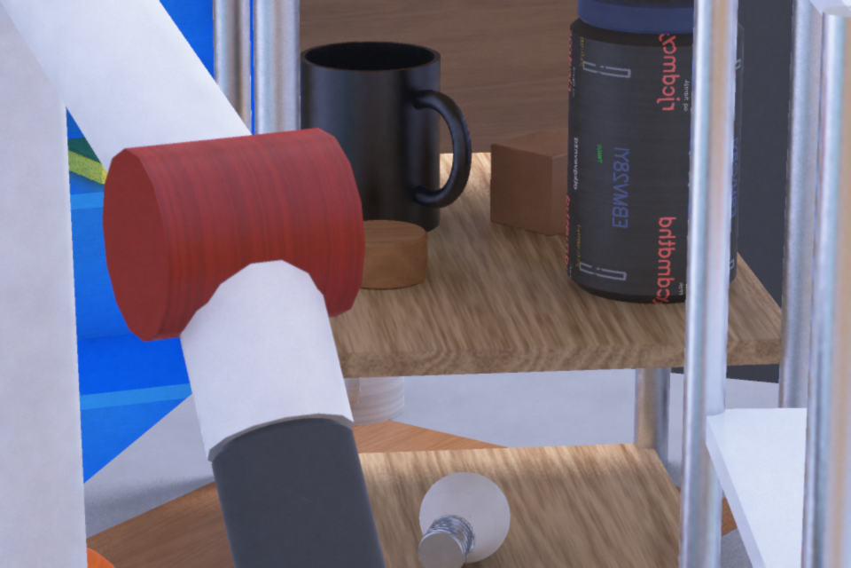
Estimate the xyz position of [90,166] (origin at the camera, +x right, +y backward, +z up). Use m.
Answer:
(-0.365, -3.474, 0.128)

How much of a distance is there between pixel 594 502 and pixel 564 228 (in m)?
0.204

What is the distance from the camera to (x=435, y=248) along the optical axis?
5.437 feet

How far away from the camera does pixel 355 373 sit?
149.1cm

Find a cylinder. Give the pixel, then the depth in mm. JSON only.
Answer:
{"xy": [394, 255], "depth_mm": 1580}

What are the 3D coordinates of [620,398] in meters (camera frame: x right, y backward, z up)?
(0.124, -2.036, -0.073)

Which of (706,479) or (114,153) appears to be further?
(706,479)

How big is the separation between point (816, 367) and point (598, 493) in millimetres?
872

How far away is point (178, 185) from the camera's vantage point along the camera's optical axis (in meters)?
0.970

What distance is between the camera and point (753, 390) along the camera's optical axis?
205.2 centimetres

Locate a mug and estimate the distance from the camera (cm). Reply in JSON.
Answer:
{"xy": [387, 125], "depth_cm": 165.6}

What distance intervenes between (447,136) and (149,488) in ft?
8.567

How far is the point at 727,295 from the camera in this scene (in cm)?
126.8

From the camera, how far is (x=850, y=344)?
961 millimetres

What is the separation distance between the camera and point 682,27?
1523 mm

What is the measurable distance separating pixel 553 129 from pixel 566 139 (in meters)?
2.815

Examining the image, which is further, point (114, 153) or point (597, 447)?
point (597, 447)

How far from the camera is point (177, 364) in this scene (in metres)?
3.596

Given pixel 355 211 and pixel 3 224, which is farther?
pixel 3 224
